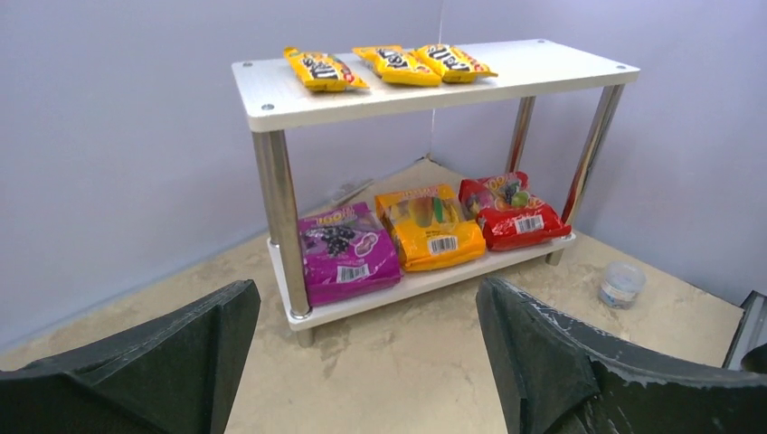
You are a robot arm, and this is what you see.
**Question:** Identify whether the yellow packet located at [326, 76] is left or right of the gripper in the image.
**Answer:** left

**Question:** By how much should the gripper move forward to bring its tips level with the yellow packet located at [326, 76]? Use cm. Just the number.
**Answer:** 28.5

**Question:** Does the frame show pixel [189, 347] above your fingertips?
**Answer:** no

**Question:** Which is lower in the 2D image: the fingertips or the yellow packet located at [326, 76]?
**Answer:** the fingertips

